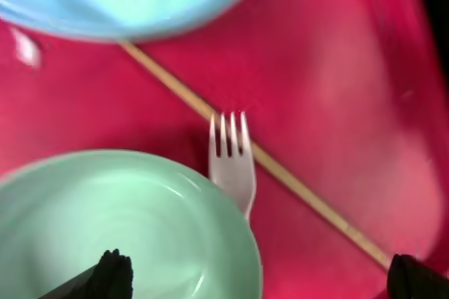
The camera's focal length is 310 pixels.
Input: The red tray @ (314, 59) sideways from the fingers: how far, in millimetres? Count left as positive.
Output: -32
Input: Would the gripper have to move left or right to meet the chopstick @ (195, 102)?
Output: left
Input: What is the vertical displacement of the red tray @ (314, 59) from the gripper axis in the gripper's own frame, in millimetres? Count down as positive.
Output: -46
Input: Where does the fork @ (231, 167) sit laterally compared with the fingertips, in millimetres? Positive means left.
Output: 17
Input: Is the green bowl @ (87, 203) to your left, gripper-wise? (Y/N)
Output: Y.
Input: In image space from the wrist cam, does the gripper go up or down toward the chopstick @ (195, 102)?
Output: up
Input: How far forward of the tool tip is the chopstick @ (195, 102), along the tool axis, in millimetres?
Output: 90
